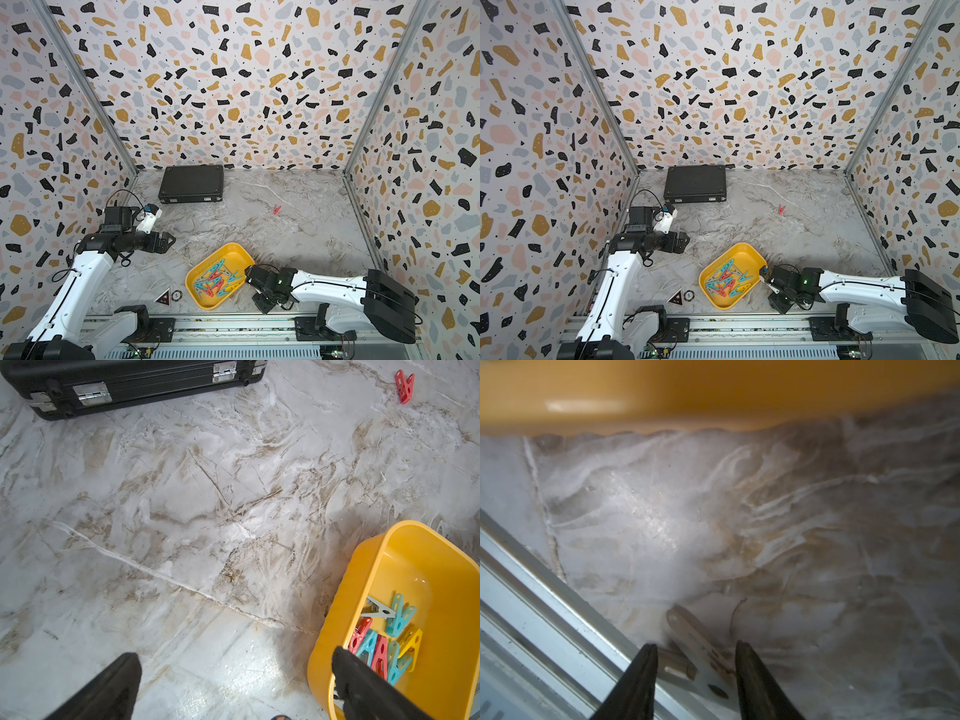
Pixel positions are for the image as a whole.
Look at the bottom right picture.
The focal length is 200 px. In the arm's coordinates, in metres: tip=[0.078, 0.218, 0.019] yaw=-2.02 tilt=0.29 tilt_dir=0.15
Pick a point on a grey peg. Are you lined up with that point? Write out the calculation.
Grey peg: at (684, 625)
Spot straight below the gripper: (698, 654)
Error right in the picture: about -0.008 m
Error up in the picture: about 0.010 m
Picture right, in the arm's axes = (cos(yaw), sin(yaw)) = (cos(-2.02), sin(-2.02)) = (-0.434, -0.901)
Picture up, in the arm's axes = (-sin(yaw), cos(yaw)) = (0.901, -0.434)
Move = error right * picture right + error up * picture up = -0.008 * (-0.434, -0.901) + 0.010 * (0.901, -0.434) = (0.012, 0.003) m
Goal = tip + move = (0.078, 0.218) + (0.012, 0.003) = (0.090, 0.221) m
Distance to move = sqrt(0.012^2 + 0.003^2) = 0.012 m
Lined up (within 0.02 m)? 0.012 < 0.02, so yes
